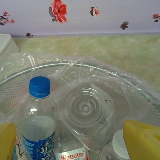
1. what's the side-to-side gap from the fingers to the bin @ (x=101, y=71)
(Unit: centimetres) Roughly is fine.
4 right
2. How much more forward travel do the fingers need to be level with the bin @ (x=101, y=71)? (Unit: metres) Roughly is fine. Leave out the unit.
0.09
